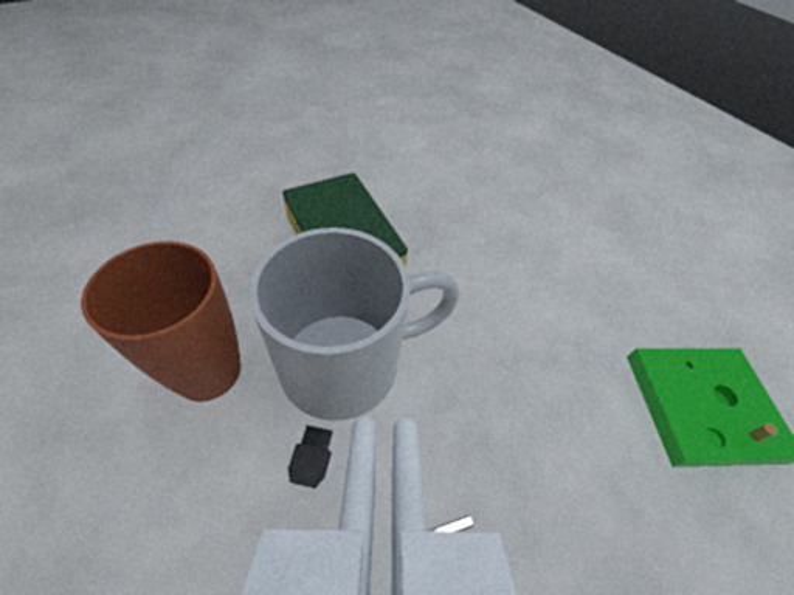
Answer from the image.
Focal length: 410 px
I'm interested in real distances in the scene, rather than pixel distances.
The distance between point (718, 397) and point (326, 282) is 27 cm.
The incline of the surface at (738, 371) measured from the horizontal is 0 deg.
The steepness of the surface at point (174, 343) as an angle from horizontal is 89 deg.
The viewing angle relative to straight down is 37 deg.
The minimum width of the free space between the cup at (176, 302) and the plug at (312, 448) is 5 cm.
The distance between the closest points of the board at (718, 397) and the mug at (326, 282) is 13 cm.
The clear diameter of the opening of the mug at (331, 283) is 7 cm.
